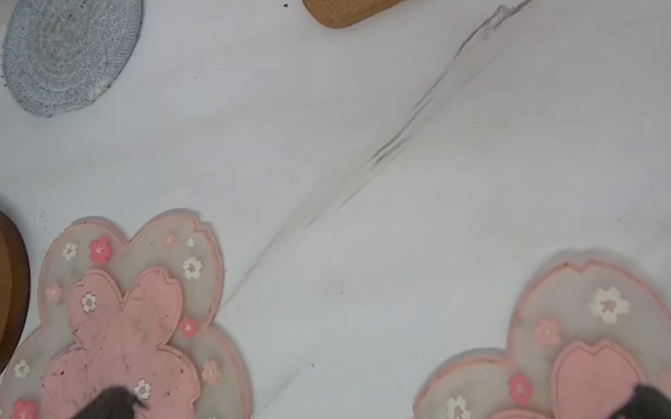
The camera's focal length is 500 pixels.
The image puts the surface at (555, 113) at a depth of 0.211 meters.
The image puts the surface at (449, 66) at a depth of 0.230 meters.
The image puts the surface at (611, 98) at a depth of 0.203 meters.
The image puts the surface at (272, 413) at a depth of 0.252 meters.
The image puts the surface at (95, 411) at a depth of 0.095 meters.
The image puts the surface at (41, 17) at a depth of 0.336 meters.
The straight-line distance between the surface at (41, 17) and the surface at (555, 113) is 0.330 meters.
The depth of the surface at (473, 326) is 0.219 meters.
